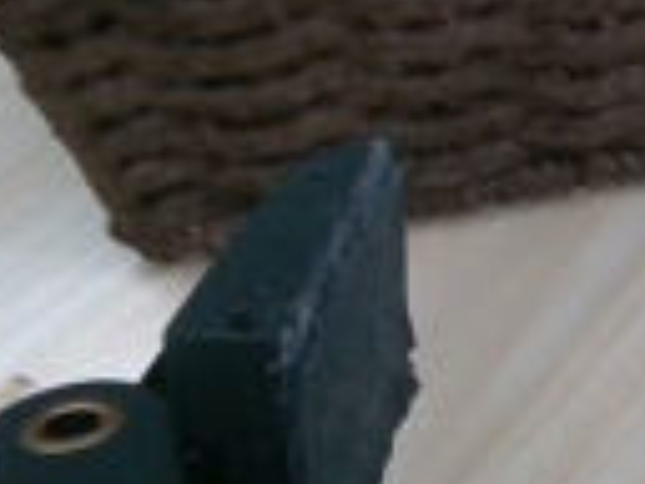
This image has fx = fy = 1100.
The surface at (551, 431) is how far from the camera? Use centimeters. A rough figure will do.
approx. 19 cm
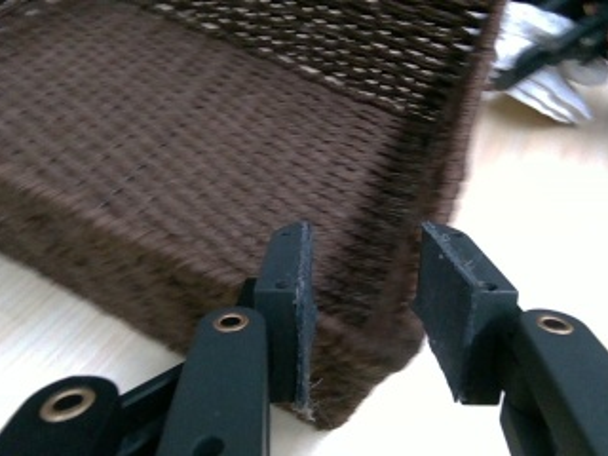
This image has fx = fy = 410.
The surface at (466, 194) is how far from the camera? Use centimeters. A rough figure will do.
approx. 31 cm
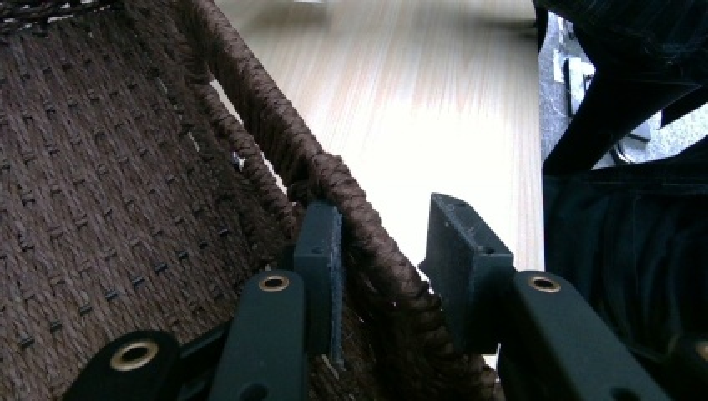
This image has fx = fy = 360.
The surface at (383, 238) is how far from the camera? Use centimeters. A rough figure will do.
approx. 10 cm
